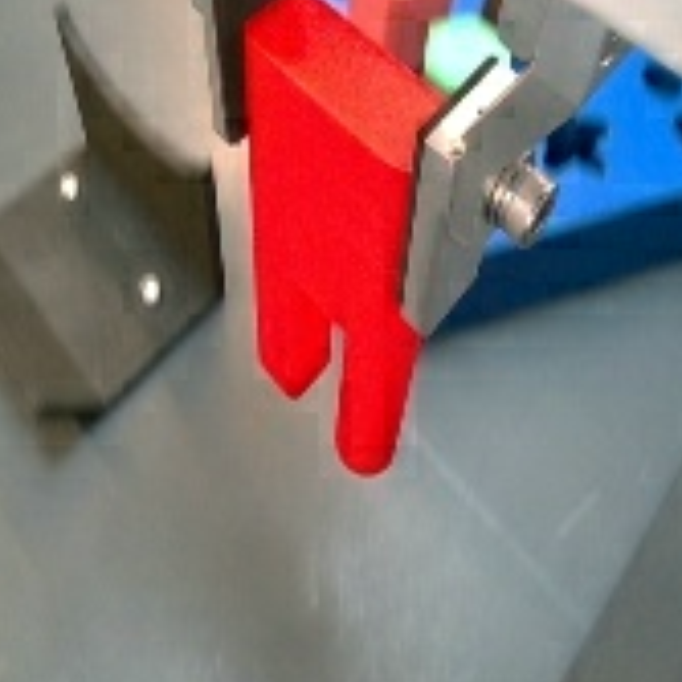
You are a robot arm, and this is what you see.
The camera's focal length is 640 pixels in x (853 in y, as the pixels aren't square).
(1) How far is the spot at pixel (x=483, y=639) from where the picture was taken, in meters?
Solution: The camera is 0.274m from the spot at pixel (x=483, y=639).
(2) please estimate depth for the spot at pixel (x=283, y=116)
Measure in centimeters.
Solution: Estimated at 13.7cm.
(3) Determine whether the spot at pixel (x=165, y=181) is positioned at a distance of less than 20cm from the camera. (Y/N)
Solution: N
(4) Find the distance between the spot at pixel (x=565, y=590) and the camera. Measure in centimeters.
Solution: Approximately 28.5cm.
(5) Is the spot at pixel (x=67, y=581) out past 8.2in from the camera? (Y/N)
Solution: Y
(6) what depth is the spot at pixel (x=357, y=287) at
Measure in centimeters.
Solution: Its depth is about 14.9cm.
